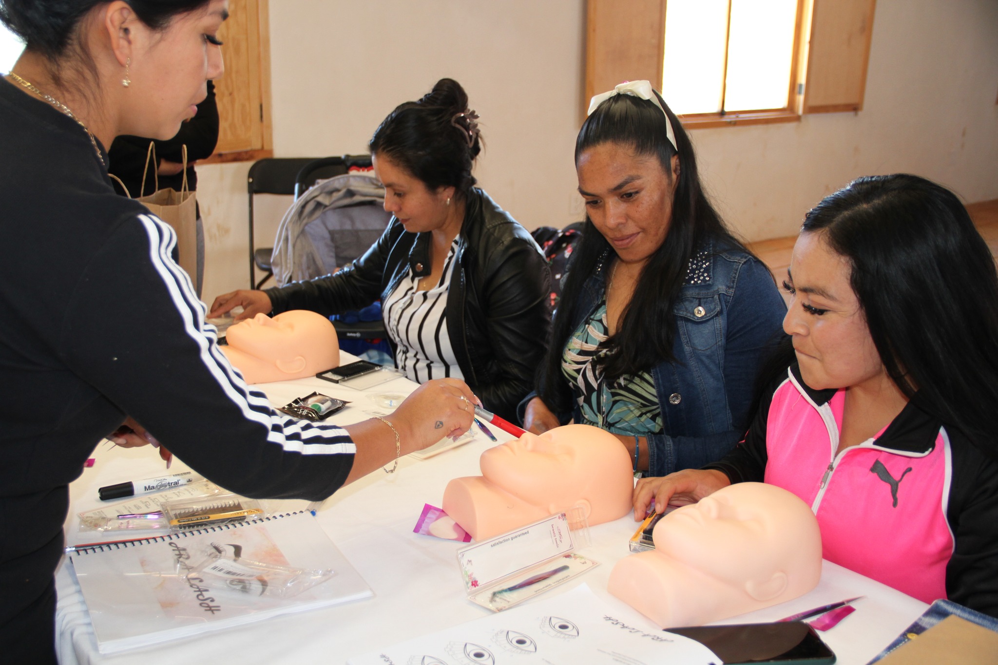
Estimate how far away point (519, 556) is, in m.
1.16
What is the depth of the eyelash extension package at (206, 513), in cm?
133.5
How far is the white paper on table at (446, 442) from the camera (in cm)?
163.5
